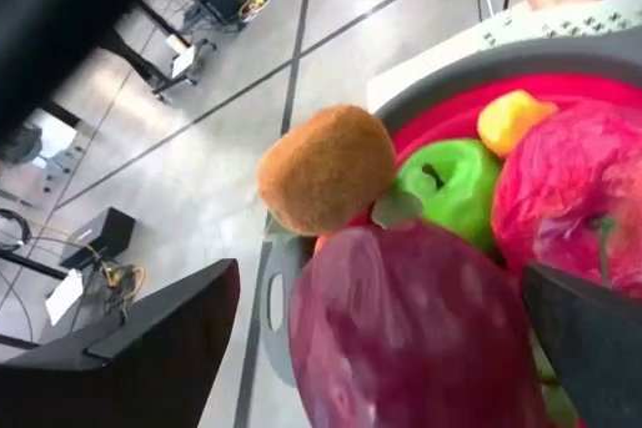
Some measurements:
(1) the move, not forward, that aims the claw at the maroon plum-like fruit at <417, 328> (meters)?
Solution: Right 0.007 m; down 0.005 m
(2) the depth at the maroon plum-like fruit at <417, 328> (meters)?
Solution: Roughly 0.096 m
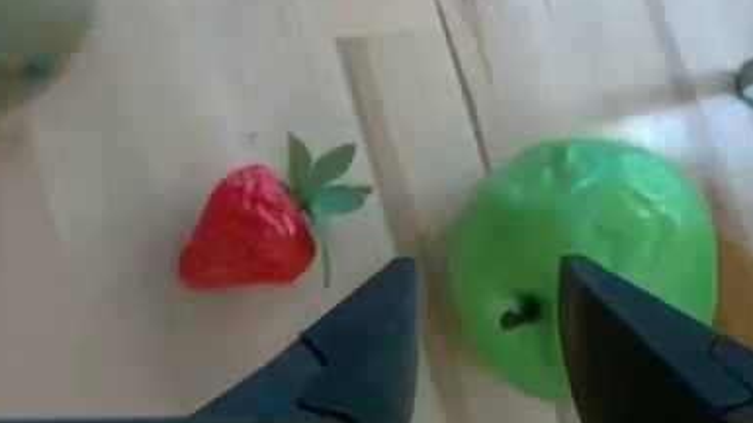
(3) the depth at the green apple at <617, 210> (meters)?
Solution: Roughly 0.158 m
